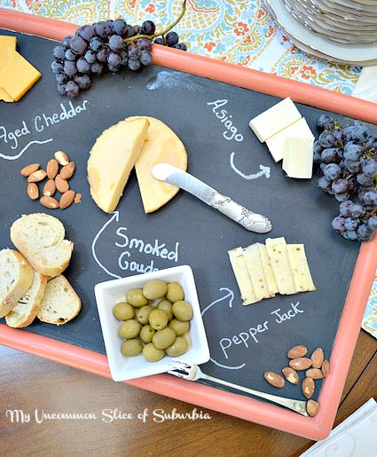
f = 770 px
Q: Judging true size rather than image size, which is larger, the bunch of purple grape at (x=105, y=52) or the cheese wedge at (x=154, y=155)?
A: the bunch of purple grape
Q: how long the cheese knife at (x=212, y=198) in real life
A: around 15.2cm
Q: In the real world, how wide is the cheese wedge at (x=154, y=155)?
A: around 5.8cm
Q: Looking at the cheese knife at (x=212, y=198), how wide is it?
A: around 1.8cm
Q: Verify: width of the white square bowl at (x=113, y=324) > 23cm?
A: no
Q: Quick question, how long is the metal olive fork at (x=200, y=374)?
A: around 15.6cm
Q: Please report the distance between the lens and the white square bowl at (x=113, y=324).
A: around 86.4cm
